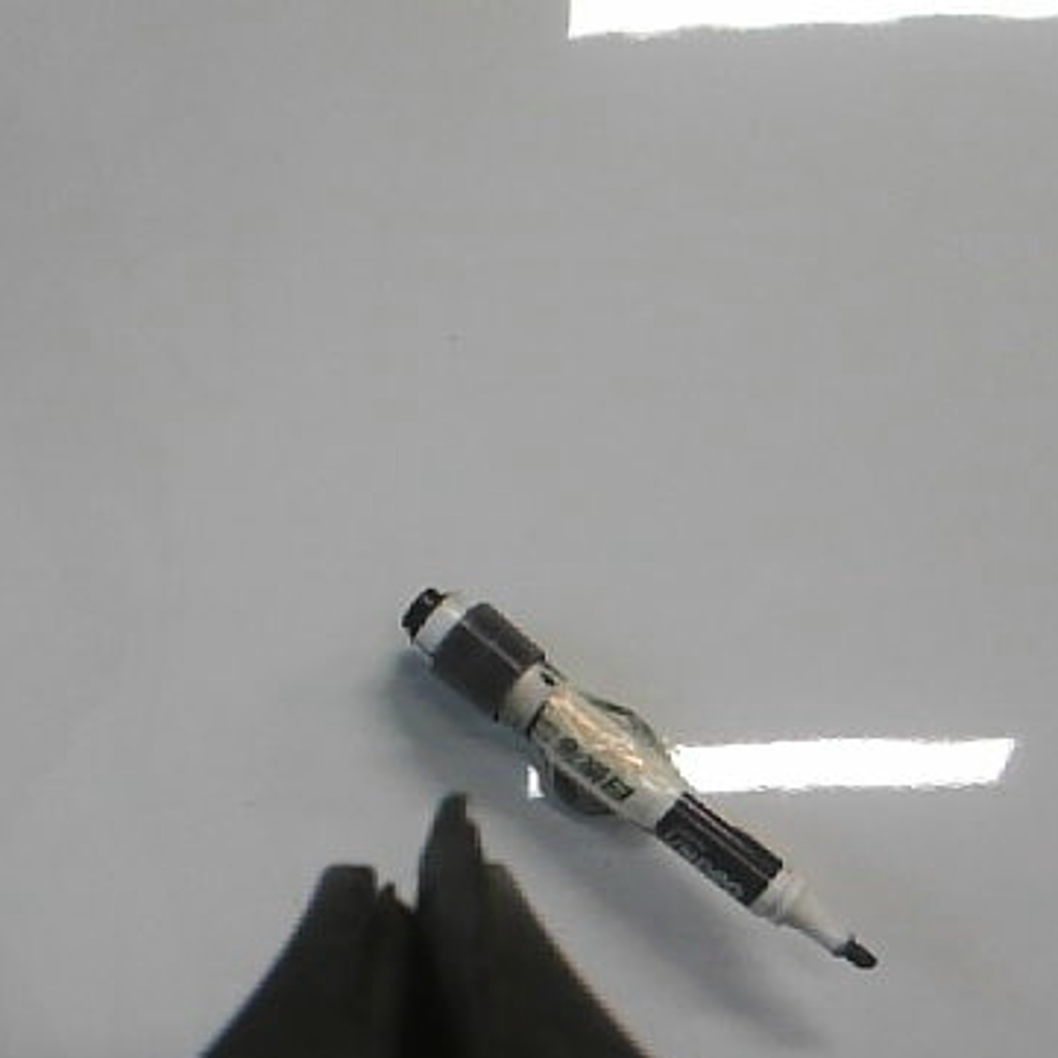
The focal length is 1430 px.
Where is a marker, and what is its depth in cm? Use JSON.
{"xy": [605, 760], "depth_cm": 34.2}
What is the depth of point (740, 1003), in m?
0.356
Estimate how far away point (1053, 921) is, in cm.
35.8
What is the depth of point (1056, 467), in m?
0.381
